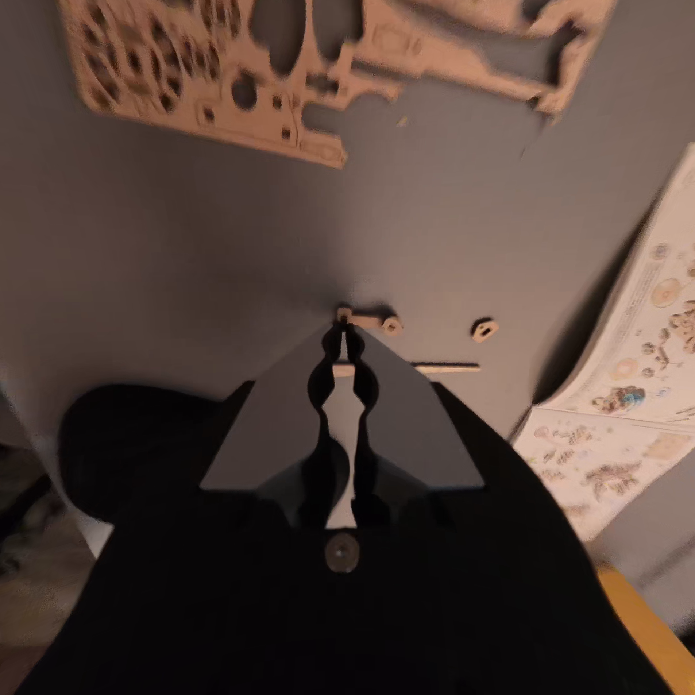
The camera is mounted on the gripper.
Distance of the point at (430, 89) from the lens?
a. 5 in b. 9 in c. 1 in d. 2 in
a
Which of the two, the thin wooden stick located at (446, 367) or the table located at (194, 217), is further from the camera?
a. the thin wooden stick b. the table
a
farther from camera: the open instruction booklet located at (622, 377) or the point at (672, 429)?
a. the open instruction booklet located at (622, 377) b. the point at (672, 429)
b
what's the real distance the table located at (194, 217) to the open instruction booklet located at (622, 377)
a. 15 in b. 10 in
b
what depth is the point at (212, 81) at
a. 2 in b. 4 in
b
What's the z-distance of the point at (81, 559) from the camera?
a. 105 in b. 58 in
b
